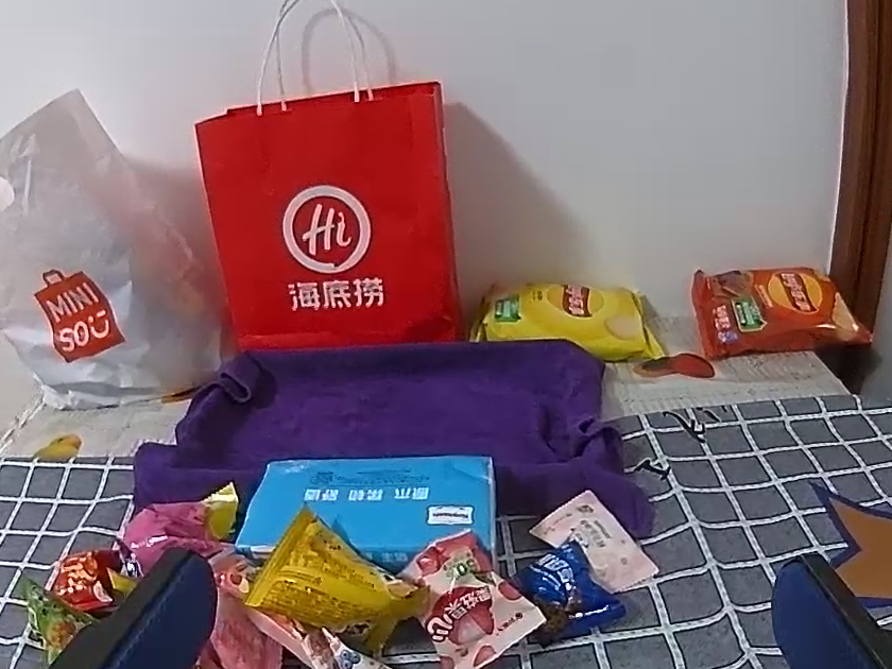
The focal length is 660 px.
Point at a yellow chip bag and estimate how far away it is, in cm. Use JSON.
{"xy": [597, 319], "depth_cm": 65.5}
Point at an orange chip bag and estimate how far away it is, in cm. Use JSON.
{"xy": [744, 309], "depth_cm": 66.2}
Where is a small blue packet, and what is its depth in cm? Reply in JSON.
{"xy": [562, 586], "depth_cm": 36.8}
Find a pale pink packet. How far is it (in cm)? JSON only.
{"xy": [585, 519], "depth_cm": 41.9}
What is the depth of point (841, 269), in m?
0.706
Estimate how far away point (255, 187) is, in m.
0.560
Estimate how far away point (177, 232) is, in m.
0.678
